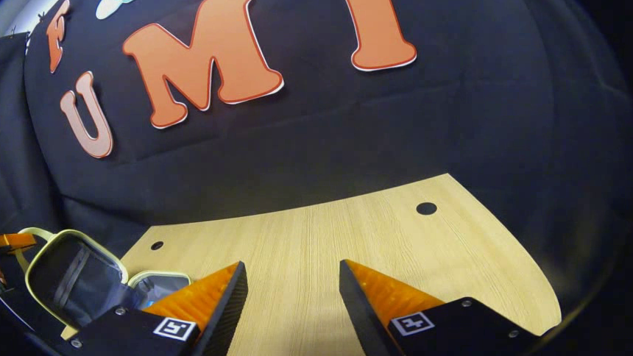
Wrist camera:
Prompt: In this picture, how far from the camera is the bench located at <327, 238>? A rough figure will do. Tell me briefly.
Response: Looks like 544 millimetres.

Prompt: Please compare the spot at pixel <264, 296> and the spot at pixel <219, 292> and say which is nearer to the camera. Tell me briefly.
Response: the spot at pixel <219, 292>

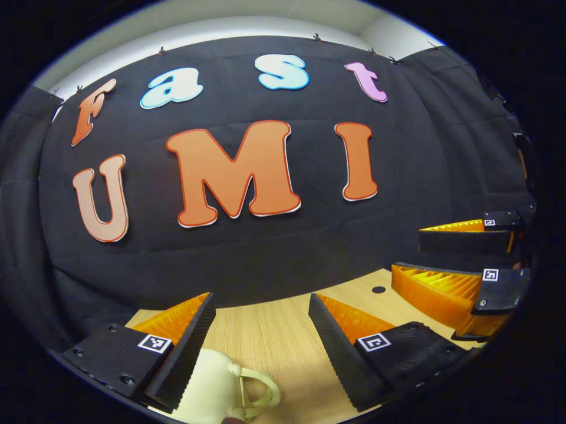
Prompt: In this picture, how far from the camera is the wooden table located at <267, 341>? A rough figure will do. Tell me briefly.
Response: Looks like 430 millimetres.

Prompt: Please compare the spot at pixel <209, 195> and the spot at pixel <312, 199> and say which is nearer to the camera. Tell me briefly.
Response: the spot at pixel <209, 195>

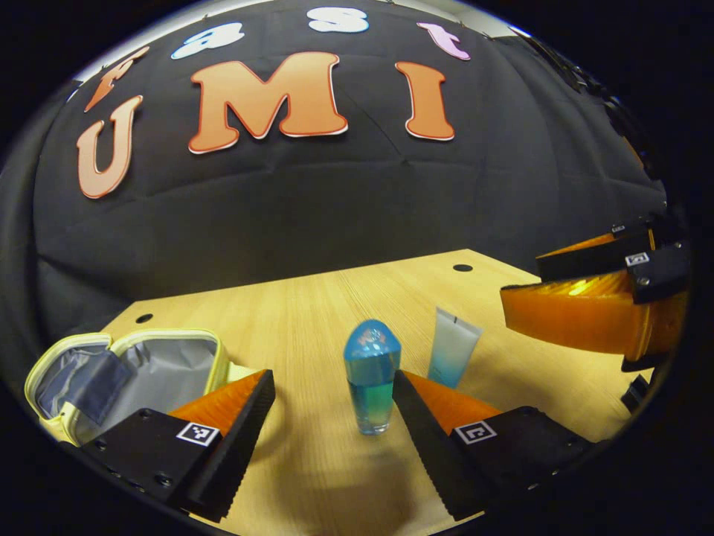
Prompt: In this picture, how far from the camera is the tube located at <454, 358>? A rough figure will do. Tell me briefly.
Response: Looks like 172 millimetres.

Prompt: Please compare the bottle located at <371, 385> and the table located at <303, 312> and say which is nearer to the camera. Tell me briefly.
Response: the bottle

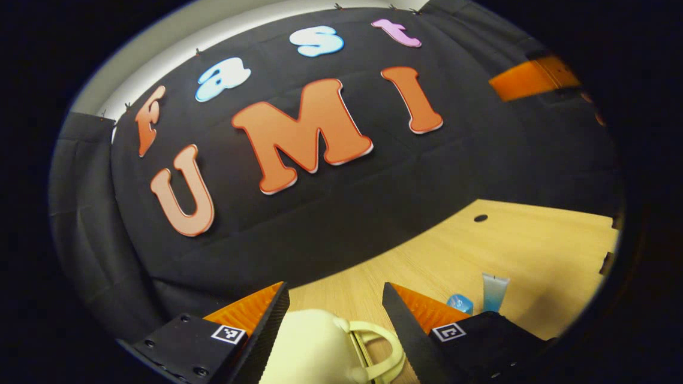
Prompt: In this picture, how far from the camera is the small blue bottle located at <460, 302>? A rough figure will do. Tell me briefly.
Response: Looks like 175 millimetres.

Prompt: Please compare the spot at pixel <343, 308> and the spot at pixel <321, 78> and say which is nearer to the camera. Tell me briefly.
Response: the spot at pixel <343, 308>

